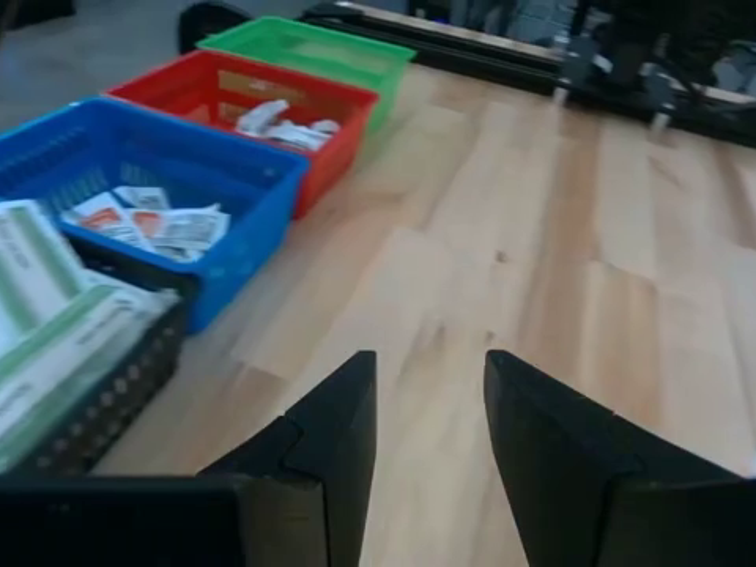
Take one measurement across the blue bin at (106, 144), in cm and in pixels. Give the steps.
Actual size: about 15.1 cm
Edge pixels: (33, 121), (269, 257)
Apparent size = sqrt((269 - 33)^2 + (257 - 121)^2) = 272 px
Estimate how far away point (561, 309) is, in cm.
30.6
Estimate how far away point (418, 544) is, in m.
0.195
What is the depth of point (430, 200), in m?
0.379
